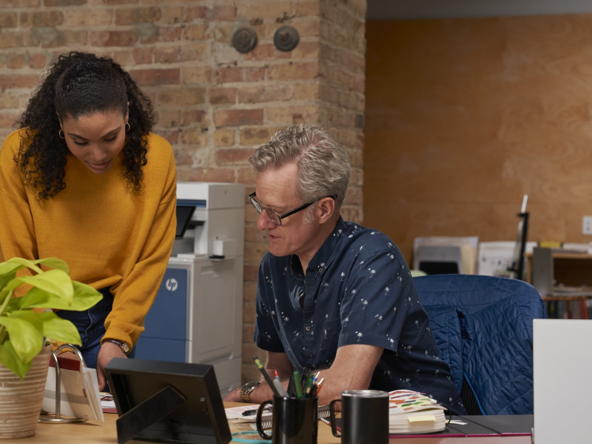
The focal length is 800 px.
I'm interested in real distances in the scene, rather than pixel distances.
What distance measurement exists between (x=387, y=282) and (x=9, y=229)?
0.88m

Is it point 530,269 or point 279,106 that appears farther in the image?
point 530,269

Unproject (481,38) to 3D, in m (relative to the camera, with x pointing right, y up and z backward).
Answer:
(1.41, 1.40, -6.09)

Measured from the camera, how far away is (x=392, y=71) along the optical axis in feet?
20.4

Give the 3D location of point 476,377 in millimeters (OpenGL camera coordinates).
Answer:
(403, -347, -1788)

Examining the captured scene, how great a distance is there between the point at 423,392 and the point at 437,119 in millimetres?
4732

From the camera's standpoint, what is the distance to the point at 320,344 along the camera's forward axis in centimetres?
167

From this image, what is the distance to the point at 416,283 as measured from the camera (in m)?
1.97

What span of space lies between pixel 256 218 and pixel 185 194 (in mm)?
467

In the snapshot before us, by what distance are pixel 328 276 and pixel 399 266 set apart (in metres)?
0.15

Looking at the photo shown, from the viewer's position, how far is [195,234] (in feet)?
11.1

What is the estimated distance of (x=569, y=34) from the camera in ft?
19.4

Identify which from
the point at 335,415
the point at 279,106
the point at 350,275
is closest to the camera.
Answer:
the point at 335,415

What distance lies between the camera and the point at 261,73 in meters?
3.64

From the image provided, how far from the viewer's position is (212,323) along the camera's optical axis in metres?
3.43

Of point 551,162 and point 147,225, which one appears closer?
point 147,225

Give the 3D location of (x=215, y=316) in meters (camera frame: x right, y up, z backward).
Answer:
(-0.35, -0.41, -3.46)

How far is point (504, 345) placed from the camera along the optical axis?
176 cm

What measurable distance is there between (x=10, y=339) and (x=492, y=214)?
5337mm

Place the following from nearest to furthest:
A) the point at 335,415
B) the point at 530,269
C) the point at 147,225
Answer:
the point at 335,415 → the point at 147,225 → the point at 530,269

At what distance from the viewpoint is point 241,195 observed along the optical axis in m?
3.64

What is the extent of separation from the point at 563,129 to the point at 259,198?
4.78m

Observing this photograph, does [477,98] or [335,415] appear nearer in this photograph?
[335,415]
